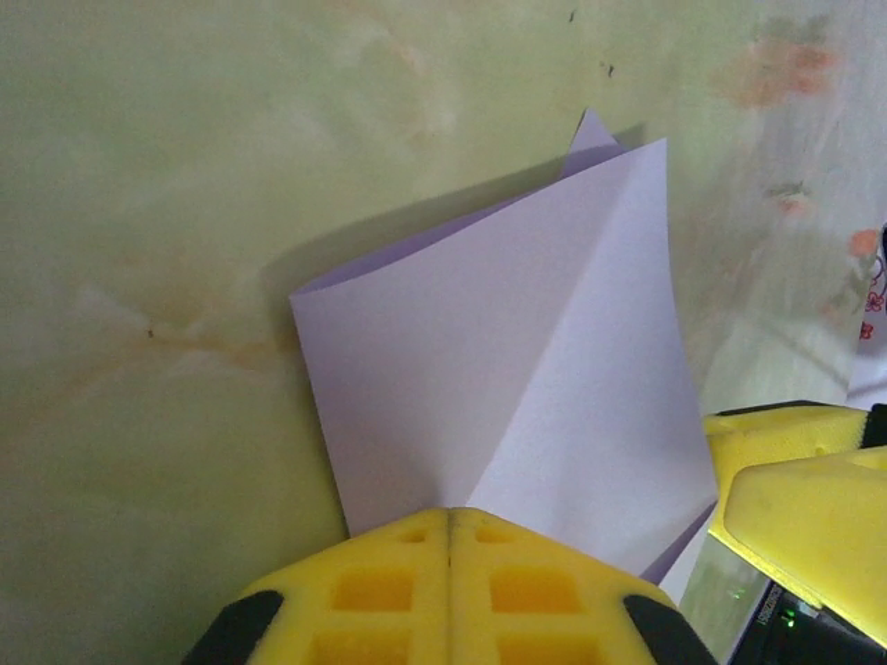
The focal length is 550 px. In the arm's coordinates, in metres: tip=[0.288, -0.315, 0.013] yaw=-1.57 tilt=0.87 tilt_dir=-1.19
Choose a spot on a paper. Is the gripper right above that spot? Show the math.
Paper: at (496, 366)
Spot straight below the gripper: (449, 502)
Error right in the image ≈ 0.009 m
Error up in the image ≈ 0.023 m
Image right, in the arm's axes = (cos(yaw), sin(yaw)) = (cos(-1.57), sin(-1.57)) = (0.001, -1.000)
Image up, in the arm's axes = (-sin(yaw), cos(yaw)) = (1.000, 0.001)
Move = error right * image right + error up * image up = 0.009 * (0.001, -1.000) + 0.023 * (1.000, 0.001) = (0.023, -0.009) m
New position = tip + move = (0.288, -0.315) + (0.023, -0.009) = (0.311, -0.324) m
Length of the move = sqrt(0.023^2 + (-0.009)^2) = 0.025 m
Lined up (within 0.02 m)? 0.025 >= 0.02, so no
